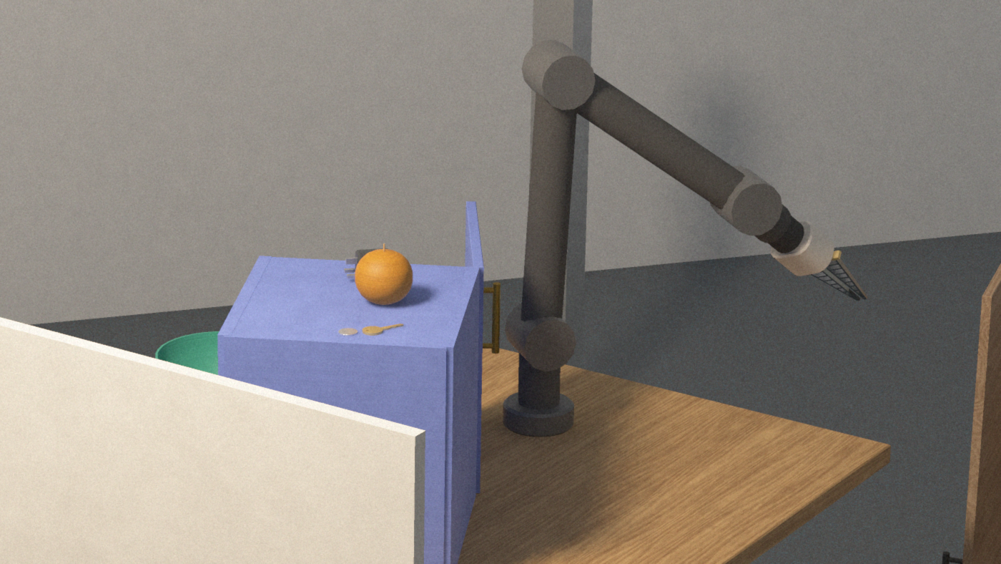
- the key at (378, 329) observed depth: 13.1 feet
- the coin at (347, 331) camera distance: 13.1 feet
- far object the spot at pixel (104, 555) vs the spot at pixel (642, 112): the spot at pixel (642, 112)
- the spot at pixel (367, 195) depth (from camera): 24.1 feet
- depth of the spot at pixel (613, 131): 14.5 feet
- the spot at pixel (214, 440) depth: 11.7 feet
